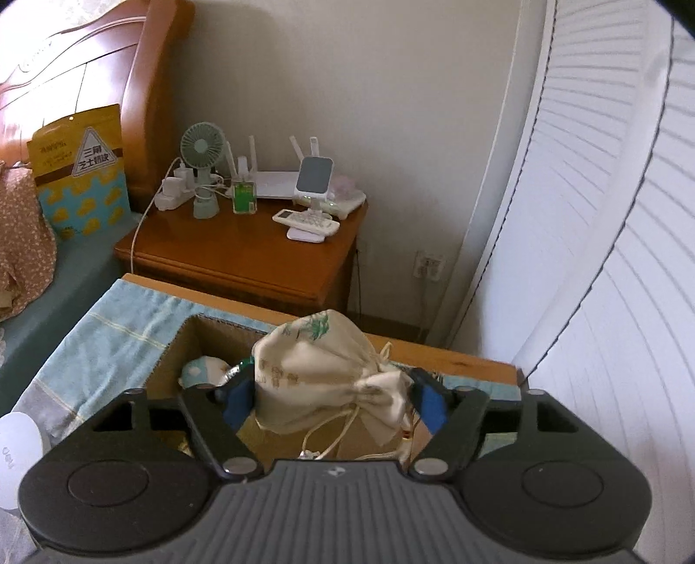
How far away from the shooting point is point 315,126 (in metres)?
0.722

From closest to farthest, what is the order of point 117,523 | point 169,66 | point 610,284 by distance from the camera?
point 117,523
point 610,284
point 169,66

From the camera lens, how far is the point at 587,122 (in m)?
0.302

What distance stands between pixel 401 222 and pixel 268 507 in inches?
33.31

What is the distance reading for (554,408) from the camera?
72 mm

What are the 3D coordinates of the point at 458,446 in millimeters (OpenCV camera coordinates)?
(26, 32, 61)

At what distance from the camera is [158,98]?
0.587 metres

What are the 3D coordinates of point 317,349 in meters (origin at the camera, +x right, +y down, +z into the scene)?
(-0.007, 0.020, 0.123)

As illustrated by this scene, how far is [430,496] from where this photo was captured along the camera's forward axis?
48mm

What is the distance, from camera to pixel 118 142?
1.899 ft

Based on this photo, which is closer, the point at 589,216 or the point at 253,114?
the point at 589,216

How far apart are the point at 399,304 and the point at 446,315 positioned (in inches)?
6.02

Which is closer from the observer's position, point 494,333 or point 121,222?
point 494,333

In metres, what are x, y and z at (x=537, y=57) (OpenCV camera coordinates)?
(0.434, -0.518, 0.445)

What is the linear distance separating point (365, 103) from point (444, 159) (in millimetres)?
231

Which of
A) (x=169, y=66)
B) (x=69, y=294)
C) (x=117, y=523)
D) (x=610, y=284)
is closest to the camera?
(x=117, y=523)

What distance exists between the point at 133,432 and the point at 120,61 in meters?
0.979

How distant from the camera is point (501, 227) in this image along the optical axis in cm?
68.6

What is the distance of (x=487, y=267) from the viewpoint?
2.460 ft

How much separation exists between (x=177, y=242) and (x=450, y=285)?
724 millimetres

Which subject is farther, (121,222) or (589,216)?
(121,222)

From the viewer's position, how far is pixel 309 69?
632 millimetres

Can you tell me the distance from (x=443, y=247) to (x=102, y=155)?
919 mm
